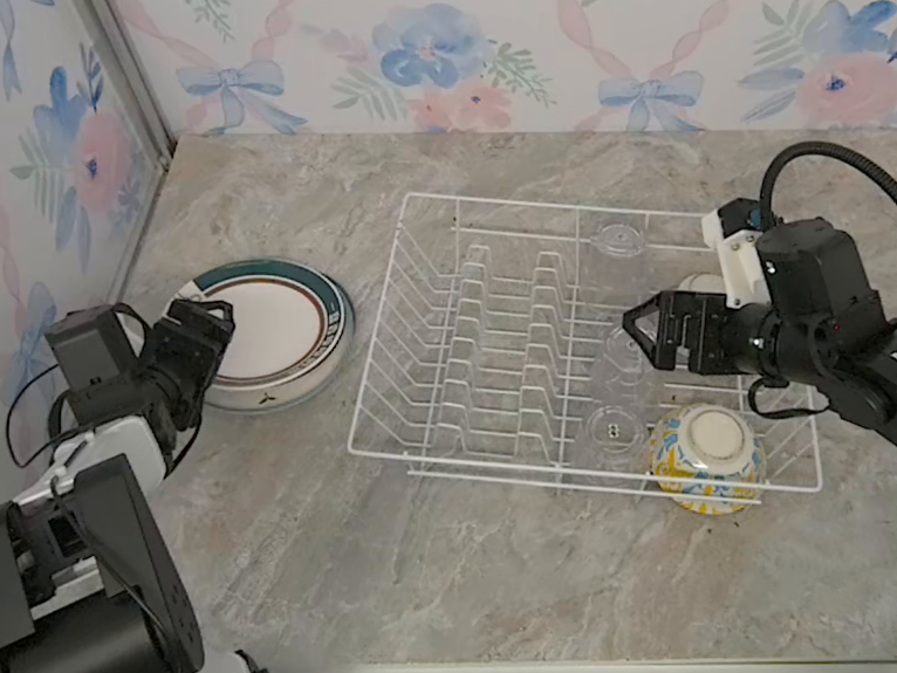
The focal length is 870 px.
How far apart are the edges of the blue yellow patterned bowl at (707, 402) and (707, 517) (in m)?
0.113
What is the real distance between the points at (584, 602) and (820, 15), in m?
0.750
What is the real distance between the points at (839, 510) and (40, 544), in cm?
73.0
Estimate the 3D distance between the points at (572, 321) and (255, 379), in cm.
35.6
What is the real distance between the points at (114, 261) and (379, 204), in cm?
35.9
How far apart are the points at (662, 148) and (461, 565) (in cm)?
62.8
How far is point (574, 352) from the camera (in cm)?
100.2
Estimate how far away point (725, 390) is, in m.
0.981
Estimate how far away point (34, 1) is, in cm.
96.6
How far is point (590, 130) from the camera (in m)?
1.242
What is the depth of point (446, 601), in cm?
84.7
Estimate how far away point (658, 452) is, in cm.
89.0
